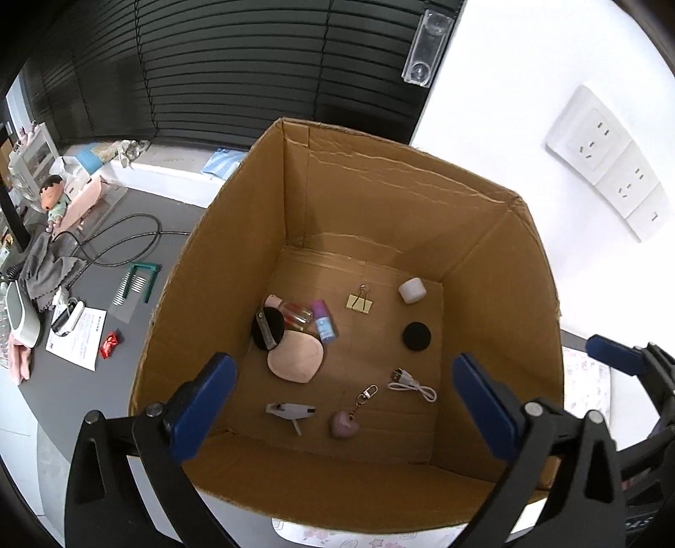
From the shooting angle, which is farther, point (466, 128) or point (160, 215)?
point (160, 215)

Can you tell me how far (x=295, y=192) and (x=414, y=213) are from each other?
139mm

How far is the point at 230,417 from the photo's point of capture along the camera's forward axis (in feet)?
0.806

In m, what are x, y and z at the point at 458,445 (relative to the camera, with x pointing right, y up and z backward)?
(0.122, -0.179, -0.215)

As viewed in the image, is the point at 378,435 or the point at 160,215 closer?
the point at 378,435

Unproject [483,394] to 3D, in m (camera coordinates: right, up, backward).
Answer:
(0.052, -0.044, -0.080)

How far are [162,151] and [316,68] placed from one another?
1.099ft

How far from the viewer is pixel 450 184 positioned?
234mm

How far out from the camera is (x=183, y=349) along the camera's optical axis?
136 mm

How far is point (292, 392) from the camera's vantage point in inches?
10.85

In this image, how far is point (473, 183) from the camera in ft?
0.734

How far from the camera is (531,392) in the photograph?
14.9cm

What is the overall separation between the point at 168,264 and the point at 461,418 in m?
0.448

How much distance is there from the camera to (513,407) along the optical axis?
67 mm

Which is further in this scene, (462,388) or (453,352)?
(453,352)

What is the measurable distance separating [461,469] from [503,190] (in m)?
0.287

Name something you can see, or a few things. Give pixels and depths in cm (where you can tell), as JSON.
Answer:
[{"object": "paper sheet", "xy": [76, 333]}, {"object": "red wrapper", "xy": [110, 345]}, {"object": "purple-capped bottle", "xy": [325, 321], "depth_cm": 30.4}, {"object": "pink compact", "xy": [295, 363], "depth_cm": 27.9}, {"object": "white cable", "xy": [411, 384]}, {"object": "open cardboard box", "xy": [380, 143], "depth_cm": 21.4}]

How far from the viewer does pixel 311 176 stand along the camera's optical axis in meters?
0.266
